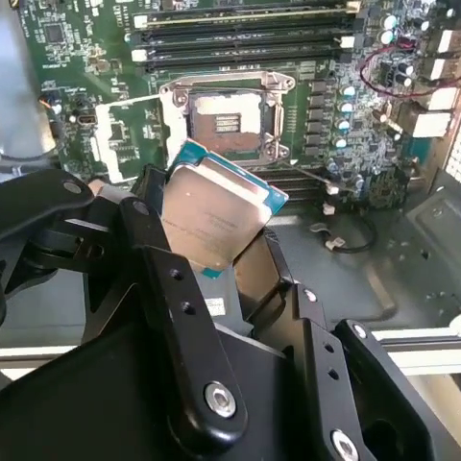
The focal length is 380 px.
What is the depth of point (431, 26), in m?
0.260
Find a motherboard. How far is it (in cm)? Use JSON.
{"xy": [252, 79], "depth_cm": 28.4}
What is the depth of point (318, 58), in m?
0.276
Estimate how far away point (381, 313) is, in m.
0.255
